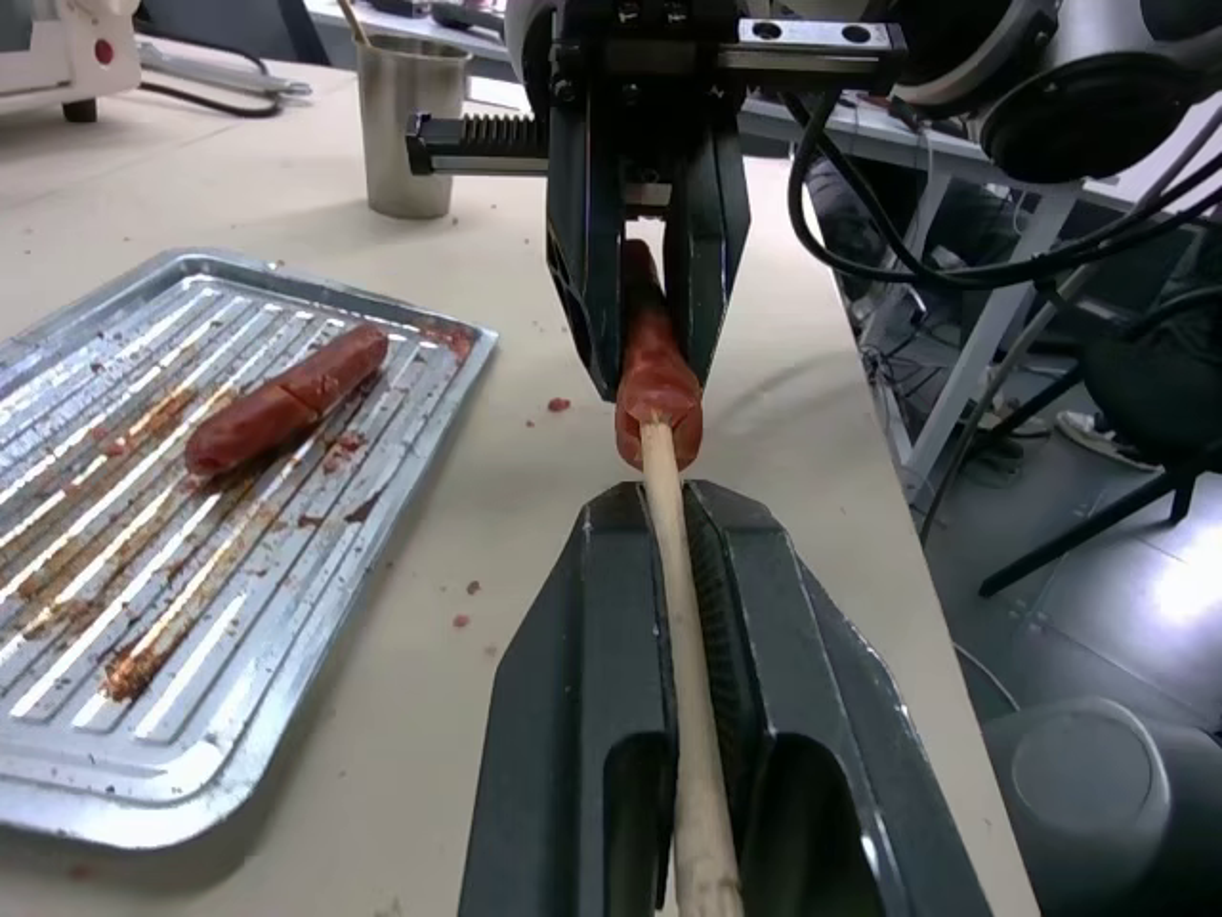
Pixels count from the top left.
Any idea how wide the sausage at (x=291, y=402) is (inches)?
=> 0.7 in
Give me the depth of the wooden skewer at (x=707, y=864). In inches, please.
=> 2.4 in
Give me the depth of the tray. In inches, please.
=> 7.2 in
